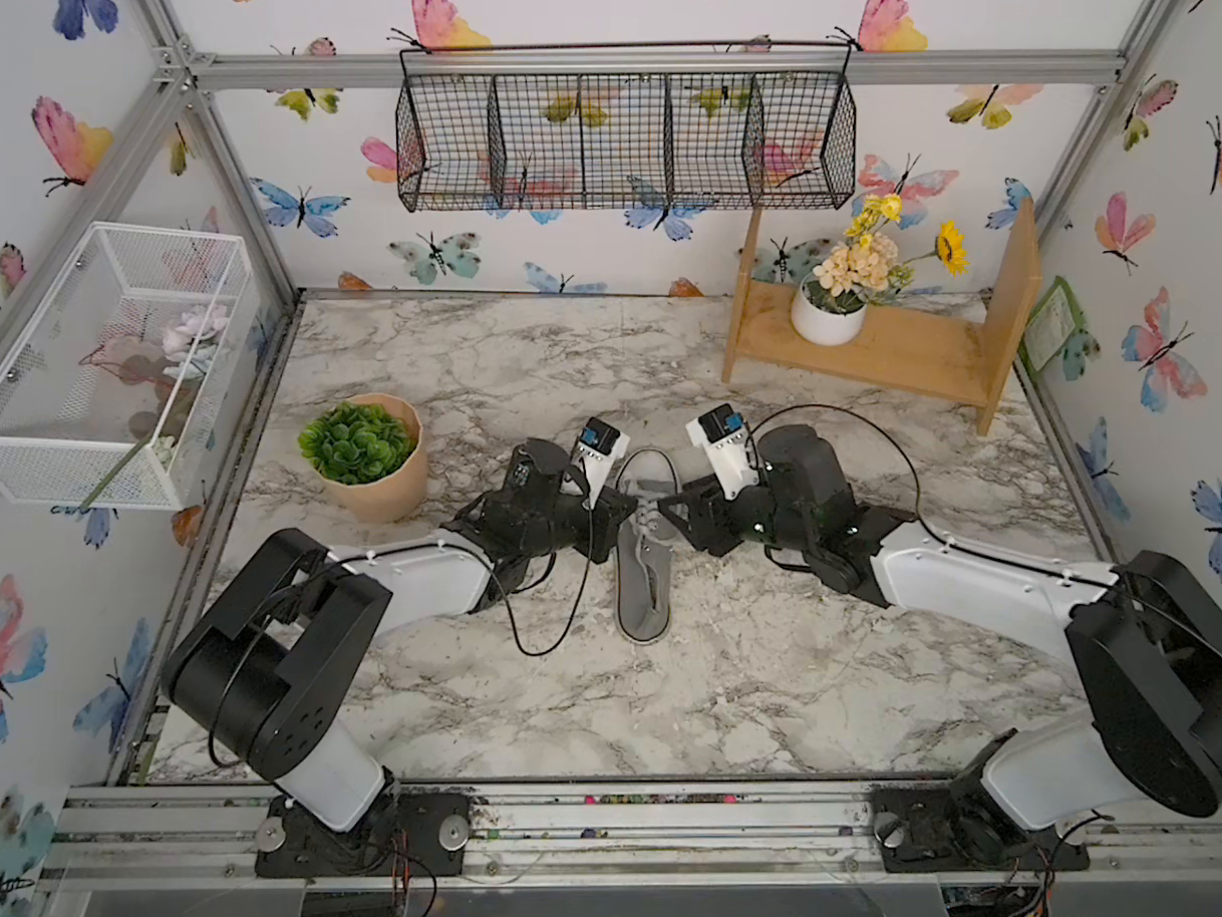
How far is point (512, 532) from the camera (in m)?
0.727
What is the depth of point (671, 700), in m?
0.839
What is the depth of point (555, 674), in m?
0.858
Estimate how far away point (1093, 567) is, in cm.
50.6
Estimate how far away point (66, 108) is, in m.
0.797
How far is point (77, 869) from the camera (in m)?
0.738
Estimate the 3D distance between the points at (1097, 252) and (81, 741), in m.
1.385
